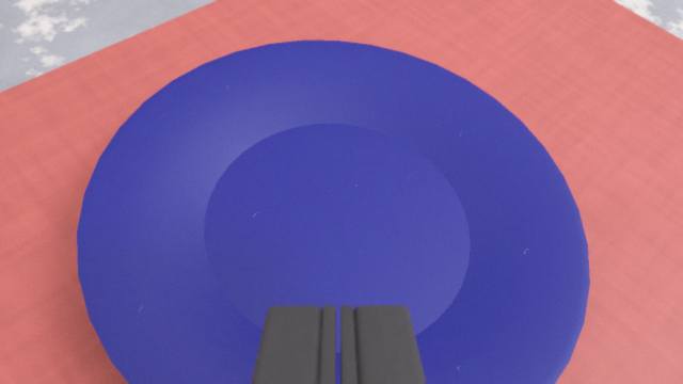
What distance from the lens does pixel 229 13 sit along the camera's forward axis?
264 millimetres

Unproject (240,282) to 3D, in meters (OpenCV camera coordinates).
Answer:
(-0.034, 0.030, 0.176)

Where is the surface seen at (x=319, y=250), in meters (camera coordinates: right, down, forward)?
(-0.008, 0.021, 0.187)

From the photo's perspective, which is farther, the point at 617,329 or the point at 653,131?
the point at 653,131

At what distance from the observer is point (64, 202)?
0.628ft

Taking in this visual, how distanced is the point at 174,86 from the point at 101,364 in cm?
10.5

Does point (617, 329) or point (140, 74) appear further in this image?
point (140, 74)

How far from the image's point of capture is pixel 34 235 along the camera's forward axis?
18.3 cm

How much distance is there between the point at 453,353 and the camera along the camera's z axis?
0.539 feet

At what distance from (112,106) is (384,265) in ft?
0.434

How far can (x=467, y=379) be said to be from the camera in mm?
157

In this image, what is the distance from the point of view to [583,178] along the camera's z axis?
225mm

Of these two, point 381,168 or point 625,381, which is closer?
point 625,381

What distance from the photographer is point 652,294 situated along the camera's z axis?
19.5 cm

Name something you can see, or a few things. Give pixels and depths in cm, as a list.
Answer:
- plate [330, 218]: 19.5 cm

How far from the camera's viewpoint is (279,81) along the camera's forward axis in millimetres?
222

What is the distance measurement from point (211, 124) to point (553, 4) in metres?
0.211

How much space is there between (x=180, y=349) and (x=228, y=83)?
110mm
